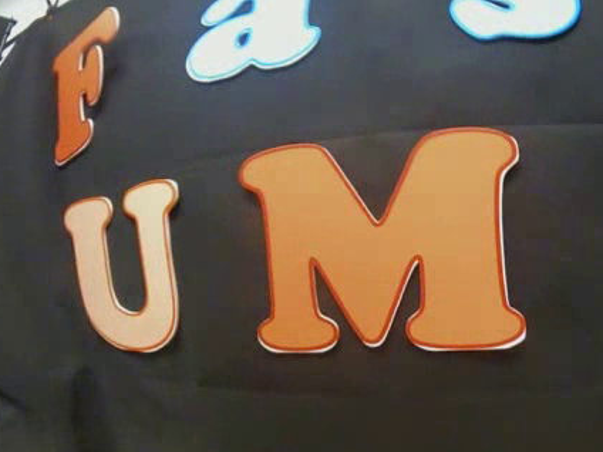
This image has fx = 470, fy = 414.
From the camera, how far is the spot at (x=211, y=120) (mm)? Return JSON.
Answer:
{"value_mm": 677}
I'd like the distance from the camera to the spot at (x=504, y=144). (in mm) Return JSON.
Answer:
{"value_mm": 518}
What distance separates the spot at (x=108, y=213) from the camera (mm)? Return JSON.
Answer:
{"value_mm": 755}
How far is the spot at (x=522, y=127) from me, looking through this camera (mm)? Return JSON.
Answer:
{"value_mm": 517}
